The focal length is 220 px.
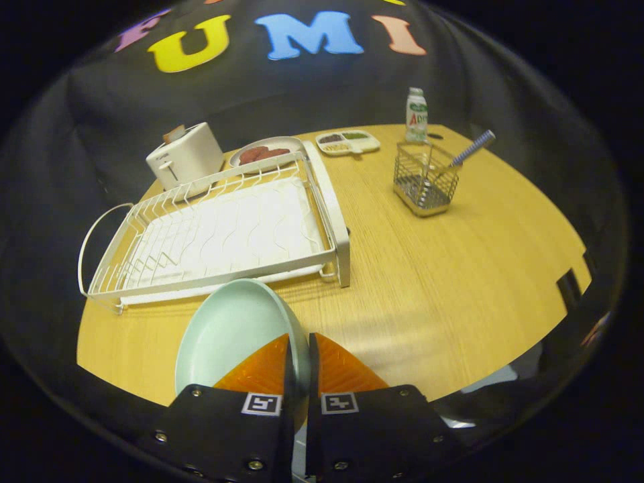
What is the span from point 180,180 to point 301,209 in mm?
311

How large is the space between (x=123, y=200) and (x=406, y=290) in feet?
3.859

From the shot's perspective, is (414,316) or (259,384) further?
(414,316)

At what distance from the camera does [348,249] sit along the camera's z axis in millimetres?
186

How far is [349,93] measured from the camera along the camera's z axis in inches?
25.45

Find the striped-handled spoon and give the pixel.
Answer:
(471, 149)

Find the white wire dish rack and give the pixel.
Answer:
(219, 232)

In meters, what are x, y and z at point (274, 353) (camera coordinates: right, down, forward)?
(-0.025, 0.072, 0.105)

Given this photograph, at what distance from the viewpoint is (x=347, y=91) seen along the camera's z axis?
0.640 metres

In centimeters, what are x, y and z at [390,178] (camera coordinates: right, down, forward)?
(13.6, -14.4, 40.6)

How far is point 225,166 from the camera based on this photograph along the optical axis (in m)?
0.567

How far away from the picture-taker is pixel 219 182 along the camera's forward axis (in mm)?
491

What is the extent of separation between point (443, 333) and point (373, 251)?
146 mm

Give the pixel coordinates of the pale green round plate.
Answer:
(229, 332)

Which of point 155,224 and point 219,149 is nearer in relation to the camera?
point 155,224

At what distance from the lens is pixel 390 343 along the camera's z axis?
0.189 meters

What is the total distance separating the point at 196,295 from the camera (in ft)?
0.849

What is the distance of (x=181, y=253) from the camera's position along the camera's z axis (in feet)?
1.088

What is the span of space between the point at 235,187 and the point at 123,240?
36.3 centimetres

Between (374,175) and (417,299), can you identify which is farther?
(374,175)

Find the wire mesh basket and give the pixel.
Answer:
(424, 180)
